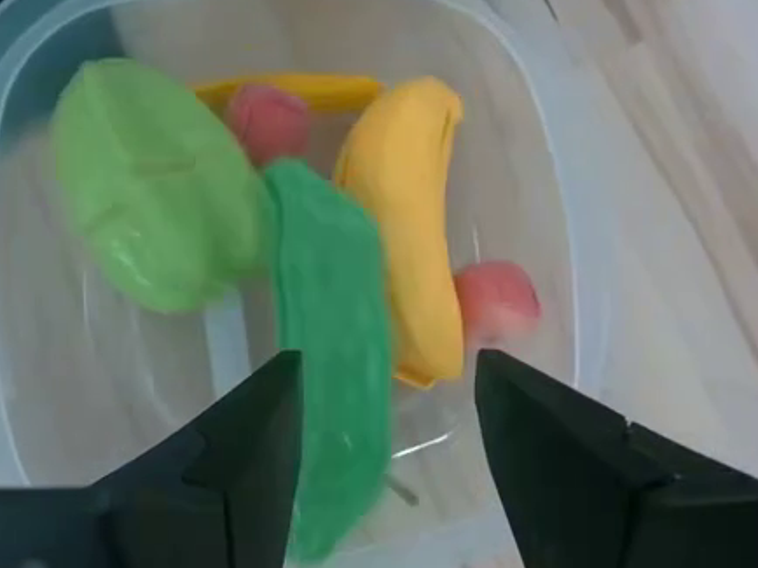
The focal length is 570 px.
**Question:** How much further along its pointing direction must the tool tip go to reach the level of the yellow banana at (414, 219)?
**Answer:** I'd say 65 mm.

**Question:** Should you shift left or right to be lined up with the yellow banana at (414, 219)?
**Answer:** Going by the photo, right.

